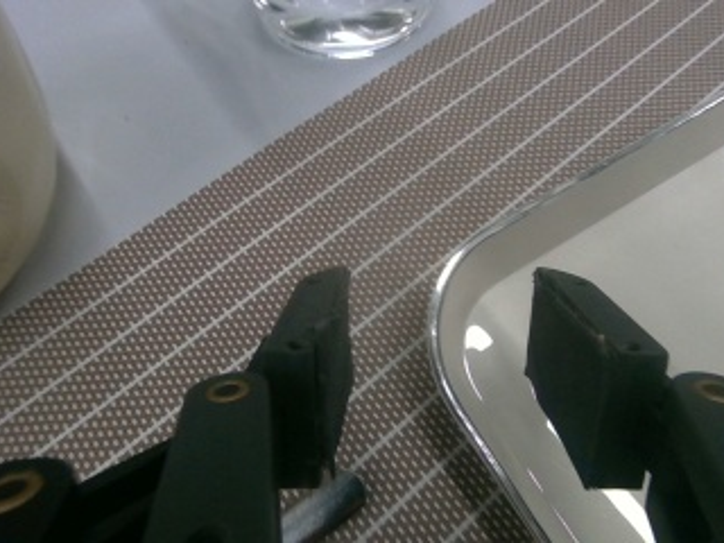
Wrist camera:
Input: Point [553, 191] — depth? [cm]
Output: Maybe 13.4 cm.
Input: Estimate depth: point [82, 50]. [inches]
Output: I'd estimate 6.9 in.
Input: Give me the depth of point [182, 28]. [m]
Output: About 0.176 m from the camera.
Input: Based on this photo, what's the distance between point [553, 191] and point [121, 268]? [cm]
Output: approx 12.2 cm
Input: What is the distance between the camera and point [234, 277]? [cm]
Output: It's roughly 13.6 cm from the lens.
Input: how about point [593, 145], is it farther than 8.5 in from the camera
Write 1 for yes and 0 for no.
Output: 0
